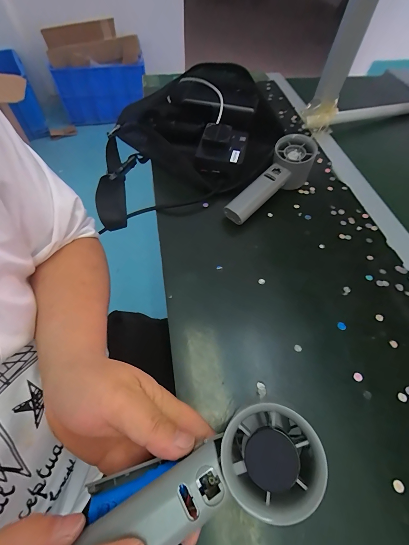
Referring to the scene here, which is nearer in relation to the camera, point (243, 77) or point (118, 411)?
point (118, 411)

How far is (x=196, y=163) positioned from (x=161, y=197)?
0.076 metres

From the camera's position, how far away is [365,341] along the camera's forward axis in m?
0.273

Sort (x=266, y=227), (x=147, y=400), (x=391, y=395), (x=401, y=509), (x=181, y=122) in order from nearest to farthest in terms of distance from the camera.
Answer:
(x=147, y=400) → (x=401, y=509) → (x=391, y=395) → (x=266, y=227) → (x=181, y=122)

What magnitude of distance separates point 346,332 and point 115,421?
239 millimetres

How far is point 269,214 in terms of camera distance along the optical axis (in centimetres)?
36.7

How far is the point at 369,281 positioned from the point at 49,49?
2.392 metres

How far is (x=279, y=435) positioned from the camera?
147mm

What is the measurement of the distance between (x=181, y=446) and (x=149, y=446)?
0.020 metres

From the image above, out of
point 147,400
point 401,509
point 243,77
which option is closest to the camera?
point 147,400

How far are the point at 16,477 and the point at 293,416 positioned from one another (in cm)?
24.0

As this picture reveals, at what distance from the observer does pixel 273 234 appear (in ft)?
1.160

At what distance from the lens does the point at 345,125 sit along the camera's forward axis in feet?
1.688

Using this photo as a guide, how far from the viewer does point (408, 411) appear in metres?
0.238

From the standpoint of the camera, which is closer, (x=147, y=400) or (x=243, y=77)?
(x=147, y=400)

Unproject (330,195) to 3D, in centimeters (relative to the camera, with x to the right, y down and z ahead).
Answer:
(19.2, -11.7, 39.8)

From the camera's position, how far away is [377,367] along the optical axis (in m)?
0.258

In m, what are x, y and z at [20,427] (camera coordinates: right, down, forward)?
(-0.161, 0.136, 0.228)

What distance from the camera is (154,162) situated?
418 millimetres

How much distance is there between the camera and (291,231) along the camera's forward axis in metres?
0.359

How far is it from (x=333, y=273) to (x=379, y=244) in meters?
0.090

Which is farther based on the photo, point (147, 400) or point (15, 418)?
point (15, 418)

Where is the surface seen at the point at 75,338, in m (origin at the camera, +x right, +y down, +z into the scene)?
(-0.110, 0.056, 0.223)
